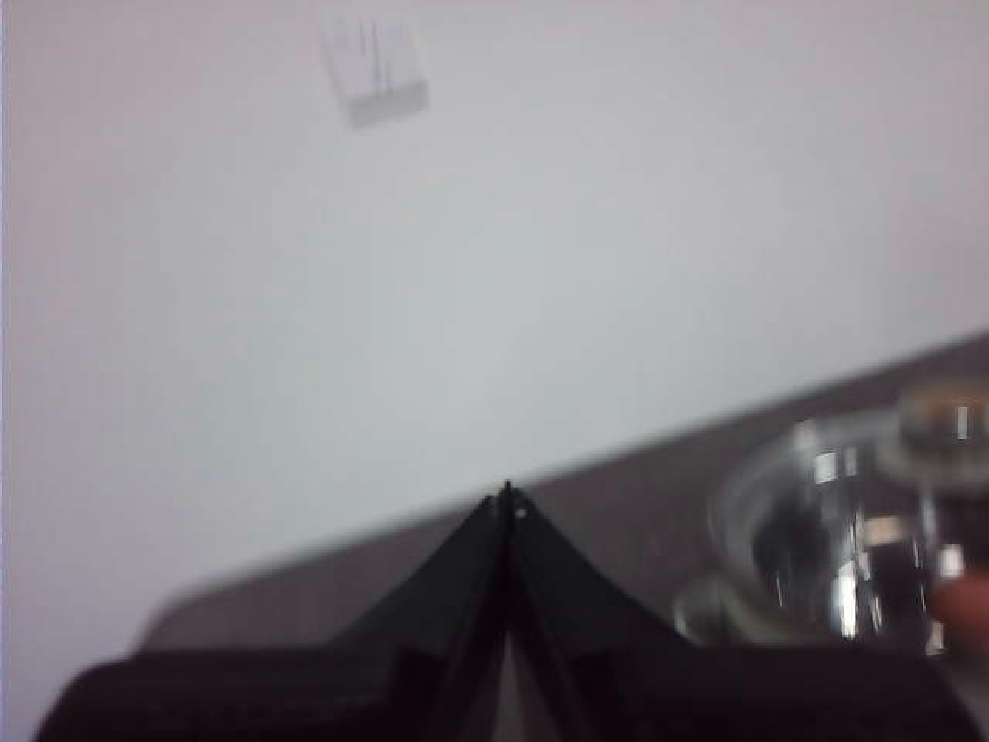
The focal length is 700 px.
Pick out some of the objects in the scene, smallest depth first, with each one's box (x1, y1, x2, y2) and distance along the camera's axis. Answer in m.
1. metal bowl: [691, 386, 989, 655], 0.426 m
2. white wall switch: [323, 14, 427, 125], 0.715 m

